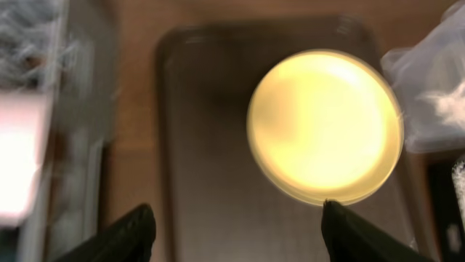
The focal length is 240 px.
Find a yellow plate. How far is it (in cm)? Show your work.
Pixel: (325, 127)
Opposite edges: (247, 127), (402, 127)
Size in pixels = 402 - 247 = 155 px
Real size ~ 19.3 cm
Depth = focal length * real size / size in pixels = 240 * 19.3 / 155 = 29.9 cm
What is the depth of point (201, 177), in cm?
28.2
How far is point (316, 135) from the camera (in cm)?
29.8
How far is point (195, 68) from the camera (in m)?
0.313
